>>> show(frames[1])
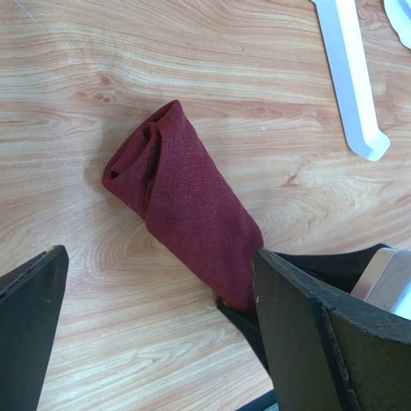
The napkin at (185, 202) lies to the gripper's right.
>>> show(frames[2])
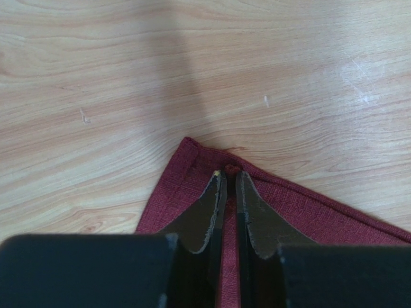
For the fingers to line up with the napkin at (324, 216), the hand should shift 5 cm right.
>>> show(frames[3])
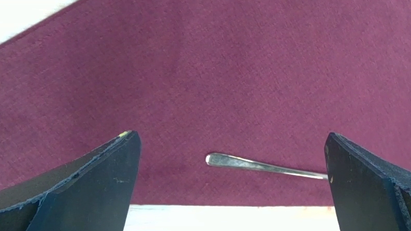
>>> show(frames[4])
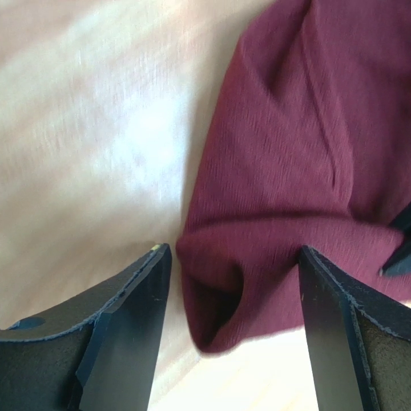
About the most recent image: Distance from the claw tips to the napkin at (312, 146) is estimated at 7 cm.
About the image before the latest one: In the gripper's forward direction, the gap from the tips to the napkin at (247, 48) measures 14 cm.
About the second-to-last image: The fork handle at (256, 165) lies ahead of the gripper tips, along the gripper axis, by 7 cm.
